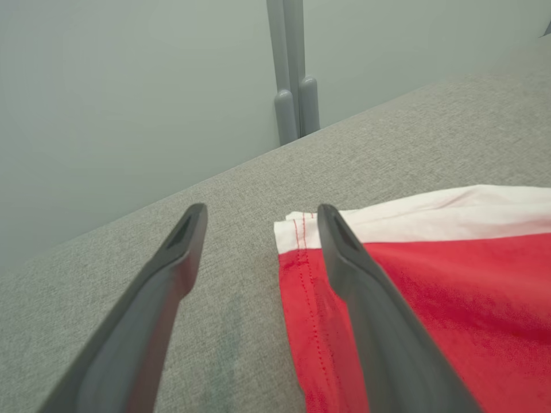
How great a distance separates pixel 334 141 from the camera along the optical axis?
0.227 meters

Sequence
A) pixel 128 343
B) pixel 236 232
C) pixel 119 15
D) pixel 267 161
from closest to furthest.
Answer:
pixel 128 343, pixel 236 232, pixel 267 161, pixel 119 15

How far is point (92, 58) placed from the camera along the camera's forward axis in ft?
1.116

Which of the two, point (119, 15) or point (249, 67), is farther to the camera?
point (249, 67)

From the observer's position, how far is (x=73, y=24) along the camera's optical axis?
1.014 feet

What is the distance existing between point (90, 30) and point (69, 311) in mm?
353

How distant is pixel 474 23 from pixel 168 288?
0.917m

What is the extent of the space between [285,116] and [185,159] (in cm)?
21.4

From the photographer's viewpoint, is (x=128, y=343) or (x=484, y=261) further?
(x=484, y=261)

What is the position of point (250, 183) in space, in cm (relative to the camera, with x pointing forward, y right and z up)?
(20.6, -1.8, 1.8)

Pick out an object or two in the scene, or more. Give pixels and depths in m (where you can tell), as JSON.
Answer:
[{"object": "grey post", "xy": [293, 69], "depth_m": 0.512}, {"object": "red cloth", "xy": [459, 298]}]

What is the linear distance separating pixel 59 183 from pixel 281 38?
44.0 centimetres

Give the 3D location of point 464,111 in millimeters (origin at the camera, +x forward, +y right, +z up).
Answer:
(234, 155, 78)

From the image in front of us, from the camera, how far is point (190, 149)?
503 mm

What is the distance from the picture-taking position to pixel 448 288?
0.123m

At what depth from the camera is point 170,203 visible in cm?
20.4

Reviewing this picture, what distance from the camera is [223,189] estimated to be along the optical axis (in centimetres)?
20.4

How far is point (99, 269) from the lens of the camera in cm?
16.9
